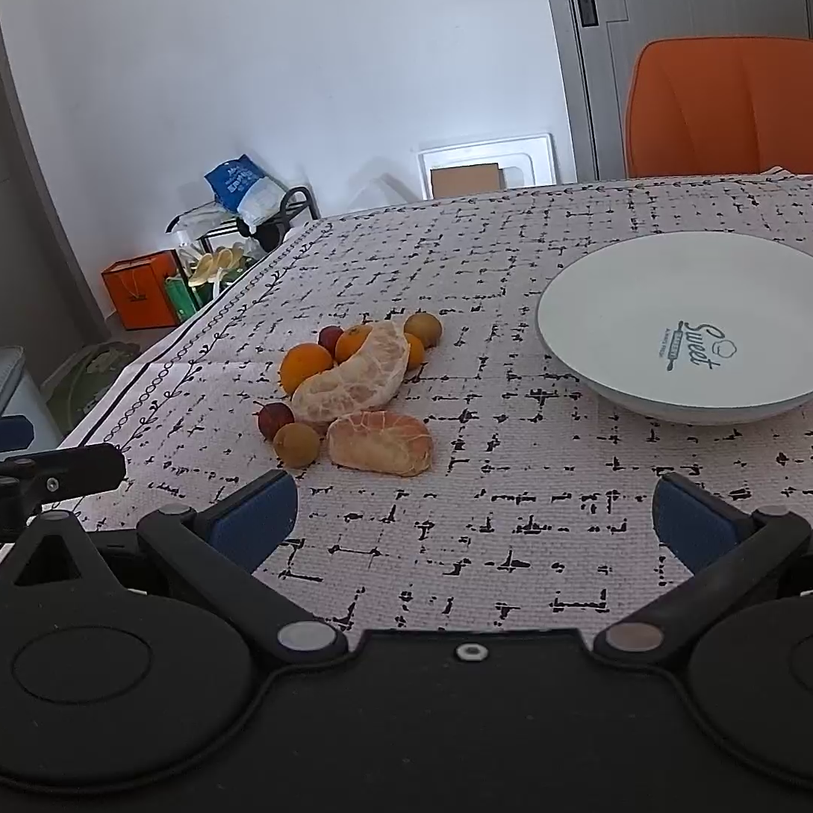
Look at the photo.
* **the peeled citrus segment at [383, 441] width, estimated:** 34 millimetres.
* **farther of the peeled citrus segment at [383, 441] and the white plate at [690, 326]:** The white plate.
